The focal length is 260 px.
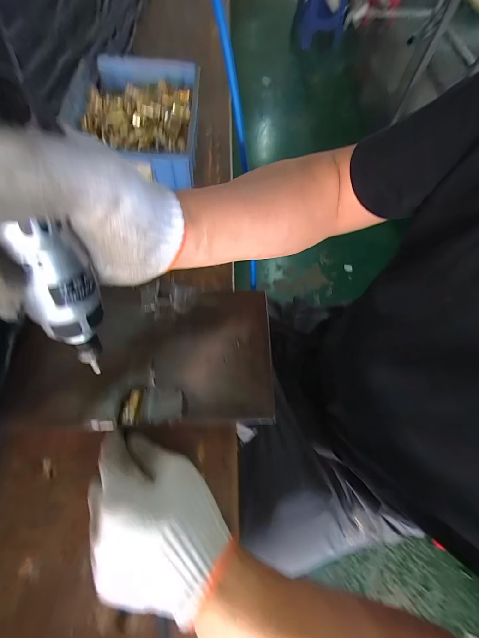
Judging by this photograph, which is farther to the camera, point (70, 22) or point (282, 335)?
point (70, 22)

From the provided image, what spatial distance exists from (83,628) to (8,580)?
0.260ft

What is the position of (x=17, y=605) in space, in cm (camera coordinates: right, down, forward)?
(-19.1, 24.8, 22.9)

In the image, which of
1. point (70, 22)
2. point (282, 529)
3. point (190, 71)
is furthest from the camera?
point (70, 22)

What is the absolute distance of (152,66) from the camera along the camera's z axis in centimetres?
50.0

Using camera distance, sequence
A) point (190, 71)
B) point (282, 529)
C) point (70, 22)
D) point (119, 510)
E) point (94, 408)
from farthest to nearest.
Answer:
point (70, 22) → point (190, 71) → point (282, 529) → point (94, 408) → point (119, 510)

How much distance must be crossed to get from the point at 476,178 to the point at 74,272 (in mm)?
283

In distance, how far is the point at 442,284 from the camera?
0.223 meters

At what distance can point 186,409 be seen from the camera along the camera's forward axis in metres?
0.295

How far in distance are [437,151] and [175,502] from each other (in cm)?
35.7

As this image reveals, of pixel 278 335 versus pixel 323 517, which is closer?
pixel 323 517

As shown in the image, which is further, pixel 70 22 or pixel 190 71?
pixel 70 22

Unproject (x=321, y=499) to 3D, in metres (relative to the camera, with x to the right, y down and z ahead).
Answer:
(0.115, 0.253, 0.370)

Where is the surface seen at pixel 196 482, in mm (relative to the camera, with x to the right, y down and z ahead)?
(-38, 144, 232)

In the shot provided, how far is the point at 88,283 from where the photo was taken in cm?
15.7

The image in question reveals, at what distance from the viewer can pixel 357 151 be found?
274 mm

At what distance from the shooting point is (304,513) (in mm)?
359

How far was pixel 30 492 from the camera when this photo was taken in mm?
264

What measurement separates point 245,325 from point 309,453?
0.738ft

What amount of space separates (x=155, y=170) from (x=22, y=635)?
532mm

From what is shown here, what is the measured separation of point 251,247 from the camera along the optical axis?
254 millimetres

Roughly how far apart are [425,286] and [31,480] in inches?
16.81

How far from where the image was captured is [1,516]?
252 millimetres
